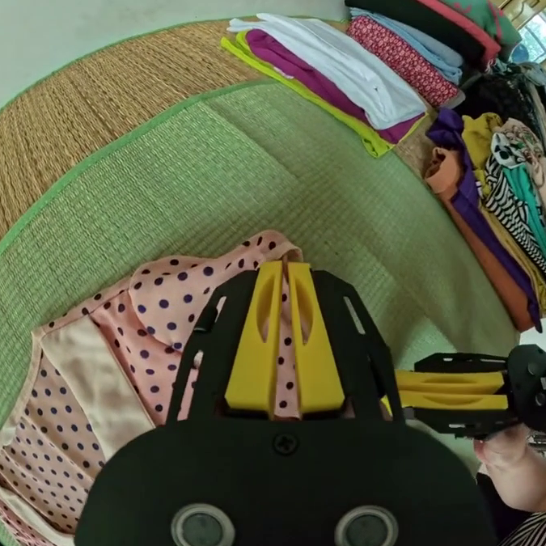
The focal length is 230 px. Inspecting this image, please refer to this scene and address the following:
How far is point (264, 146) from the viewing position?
0.665 ft

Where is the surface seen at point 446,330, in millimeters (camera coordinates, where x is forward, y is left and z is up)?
(231, -217, -73)

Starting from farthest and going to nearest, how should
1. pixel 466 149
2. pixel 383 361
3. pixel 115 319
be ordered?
pixel 466 149 → pixel 115 319 → pixel 383 361

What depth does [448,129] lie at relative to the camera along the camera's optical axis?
333 millimetres

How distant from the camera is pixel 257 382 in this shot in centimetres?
6.7

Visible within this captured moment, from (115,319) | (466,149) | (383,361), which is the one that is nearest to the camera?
(383,361)

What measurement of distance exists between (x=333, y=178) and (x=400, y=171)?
13.3 cm

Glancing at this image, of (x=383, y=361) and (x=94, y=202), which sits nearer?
(x=383, y=361)

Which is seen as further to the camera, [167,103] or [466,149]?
[466,149]

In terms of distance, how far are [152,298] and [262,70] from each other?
30.4 cm

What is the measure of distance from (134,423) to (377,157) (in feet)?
1.197

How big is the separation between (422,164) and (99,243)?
442 mm

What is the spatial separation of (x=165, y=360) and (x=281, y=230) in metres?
0.130

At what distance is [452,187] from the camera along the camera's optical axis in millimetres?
259

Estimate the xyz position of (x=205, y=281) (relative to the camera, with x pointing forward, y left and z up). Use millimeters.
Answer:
(144, 44, -6)

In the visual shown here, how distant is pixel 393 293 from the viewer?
21.2 cm

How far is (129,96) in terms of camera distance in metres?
0.166

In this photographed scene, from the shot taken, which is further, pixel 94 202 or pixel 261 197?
pixel 261 197

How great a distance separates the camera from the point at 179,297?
0.453 ft

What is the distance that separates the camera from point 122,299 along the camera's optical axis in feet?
0.435

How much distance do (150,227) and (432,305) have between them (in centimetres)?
29.7

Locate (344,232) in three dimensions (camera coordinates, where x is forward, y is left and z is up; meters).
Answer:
(0.209, -0.067, 0.038)

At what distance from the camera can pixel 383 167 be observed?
10.19 inches
